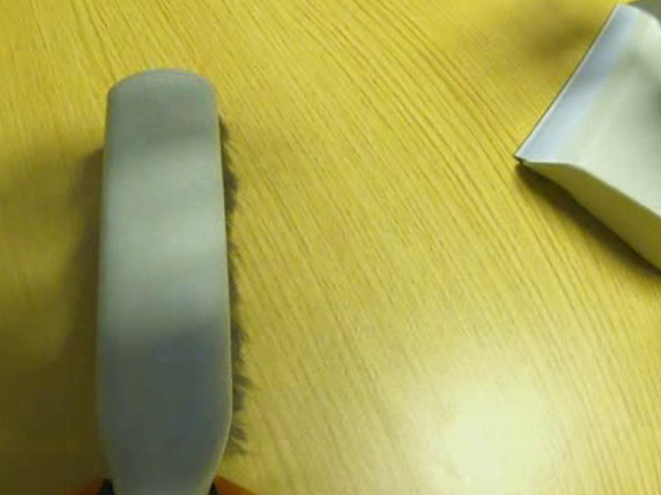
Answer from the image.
Operator: What is the Euclidean distance between the point at (223, 377) and the point at (280, 112) in centimeters?
Robot: 13.3
Operator: Work out whether the point at (324, 340) or the point at (530, 150) is the more distant one.
Robot: point at (530, 150)
Operator: The point at (223, 377) further away than the point at (91, 409)?
Robot: No
Operator: The point at (247, 292) and the point at (234, 57): which one is nearer to the camera?
Robot: point at (247, 292)
Operator: Distance of the point at (280, 112) from the lens in centimeters?
Robot: 20.8
